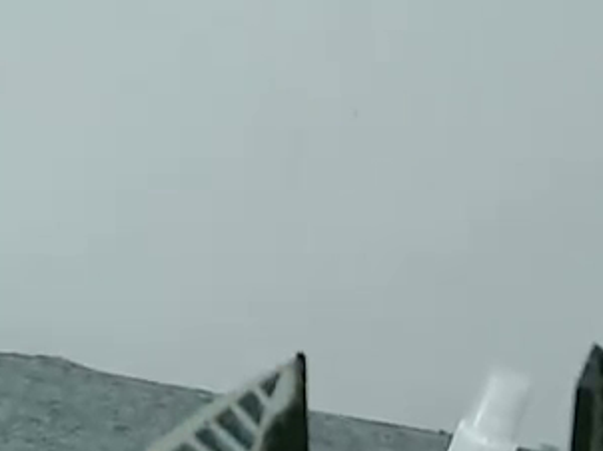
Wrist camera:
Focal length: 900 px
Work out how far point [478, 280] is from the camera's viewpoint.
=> Point [478, 280] sits about 57.1 cm away.
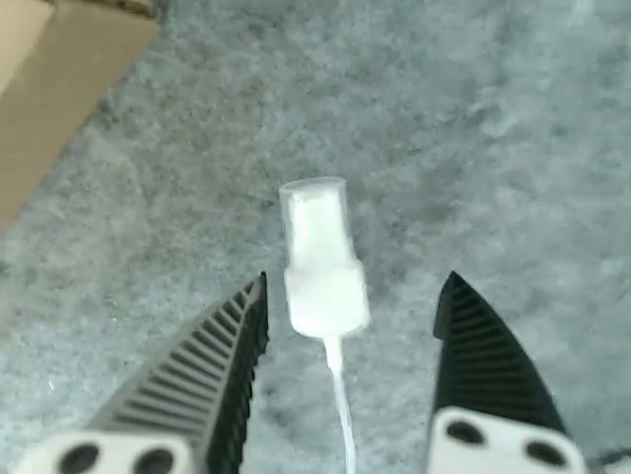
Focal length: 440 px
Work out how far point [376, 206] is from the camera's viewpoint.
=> Point [376, 206] sits about 13.0 cm away.
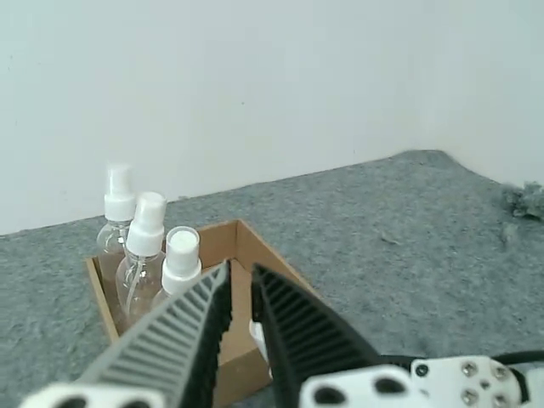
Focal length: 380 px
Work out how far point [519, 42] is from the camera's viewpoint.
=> Point [519, 42] sits about 68.9 cm away.
